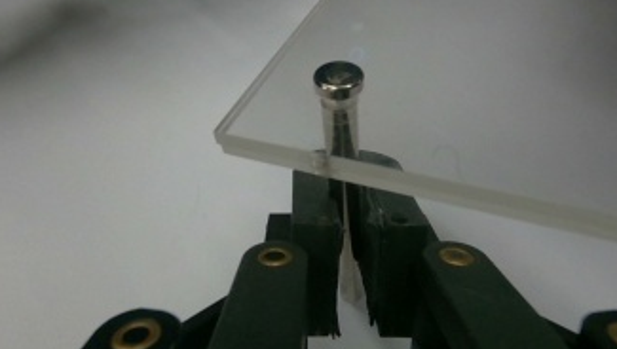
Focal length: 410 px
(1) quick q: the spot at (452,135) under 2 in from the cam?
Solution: No.
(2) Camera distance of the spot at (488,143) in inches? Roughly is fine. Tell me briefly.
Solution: 5 in.
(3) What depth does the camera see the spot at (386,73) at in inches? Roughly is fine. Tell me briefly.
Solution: Roughly 6 in.
